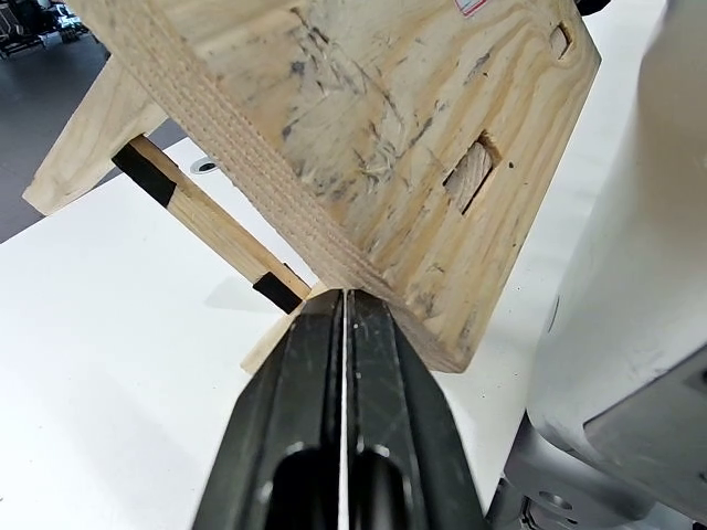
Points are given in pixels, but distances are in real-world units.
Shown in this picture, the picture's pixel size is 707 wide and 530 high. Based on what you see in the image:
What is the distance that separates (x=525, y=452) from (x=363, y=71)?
0.817 ft

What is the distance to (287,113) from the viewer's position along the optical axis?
0.074 m

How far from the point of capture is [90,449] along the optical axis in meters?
0.262

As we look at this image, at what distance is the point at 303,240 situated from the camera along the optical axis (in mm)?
91

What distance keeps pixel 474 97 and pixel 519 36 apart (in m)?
0.046

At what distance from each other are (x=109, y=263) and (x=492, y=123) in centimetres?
45.8

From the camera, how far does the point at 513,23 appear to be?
0.437ft

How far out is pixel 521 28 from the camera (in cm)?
13.6

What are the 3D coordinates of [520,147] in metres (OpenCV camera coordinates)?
(0.067, -0.054, 0.134)

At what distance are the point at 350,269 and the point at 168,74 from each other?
2.36 inches

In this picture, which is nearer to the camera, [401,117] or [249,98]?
[249,98]

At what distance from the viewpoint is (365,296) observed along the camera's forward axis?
0.284 ft

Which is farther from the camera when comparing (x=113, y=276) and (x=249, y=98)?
(x=113, y=276)

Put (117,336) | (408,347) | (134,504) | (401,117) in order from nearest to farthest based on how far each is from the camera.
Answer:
(408,347), (401,117), (134,504), (117,336)

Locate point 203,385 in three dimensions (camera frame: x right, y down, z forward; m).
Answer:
(-0.127, 0.089, 0.286)

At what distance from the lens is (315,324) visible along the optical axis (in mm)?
73

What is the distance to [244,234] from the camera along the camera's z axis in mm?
177

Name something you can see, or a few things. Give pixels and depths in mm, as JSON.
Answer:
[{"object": "crossbar", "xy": [211, 215], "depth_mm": 165}]
